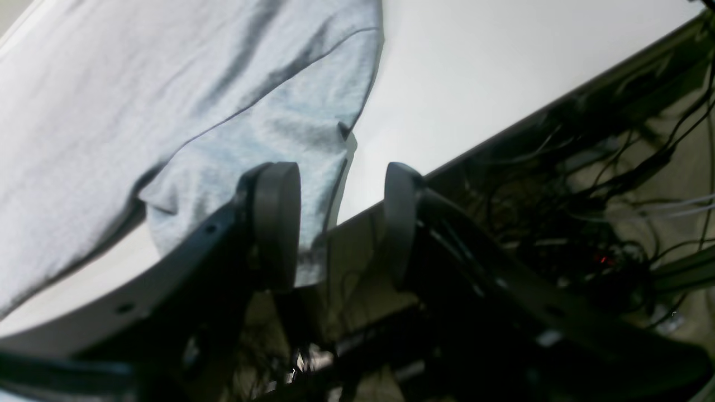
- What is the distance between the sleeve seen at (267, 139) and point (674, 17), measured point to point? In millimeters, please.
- ~286 mm.
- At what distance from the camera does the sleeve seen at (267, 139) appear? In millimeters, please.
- ~242 mm.
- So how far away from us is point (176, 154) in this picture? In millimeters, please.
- ~258 mm.
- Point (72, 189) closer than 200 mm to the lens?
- No.
